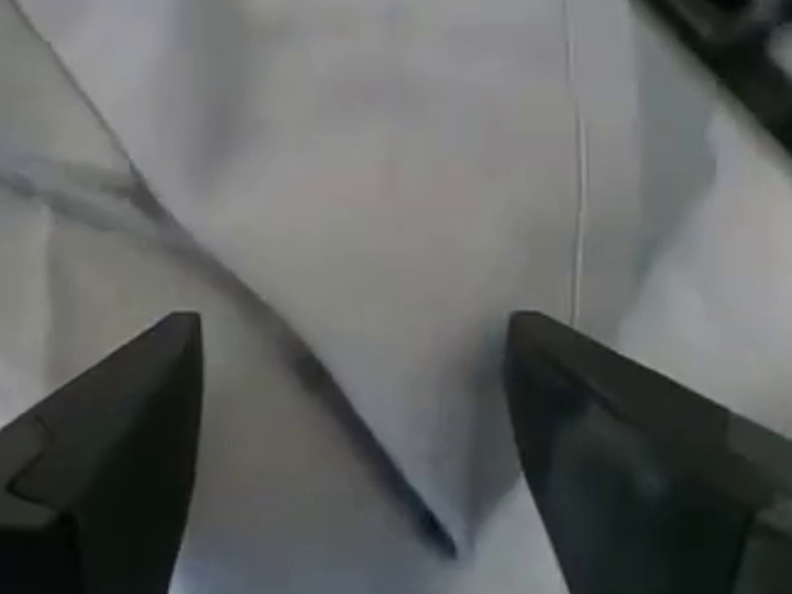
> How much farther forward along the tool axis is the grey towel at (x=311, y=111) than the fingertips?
approximately 2.0 in
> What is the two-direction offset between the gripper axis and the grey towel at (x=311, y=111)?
left 0.3 in, up 0.9 in
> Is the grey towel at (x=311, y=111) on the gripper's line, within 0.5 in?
no
